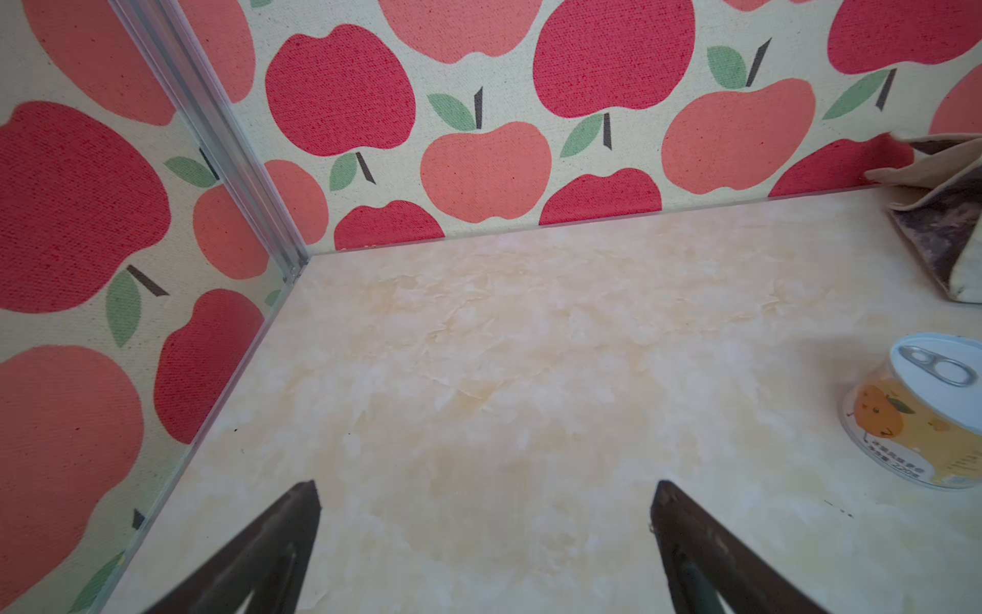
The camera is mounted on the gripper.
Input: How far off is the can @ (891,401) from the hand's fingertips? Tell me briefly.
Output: It measures 11.7 in.
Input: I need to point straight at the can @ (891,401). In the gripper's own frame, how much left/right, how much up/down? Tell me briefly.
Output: Shift 10.6 in to the right and 2.7 in down.
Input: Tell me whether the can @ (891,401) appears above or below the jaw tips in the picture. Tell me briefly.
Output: In the picture, the can @ (891,401) is above the jaw tips.
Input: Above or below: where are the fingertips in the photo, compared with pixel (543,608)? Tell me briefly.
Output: In the photo, the fingertips are above pixel (543,608).
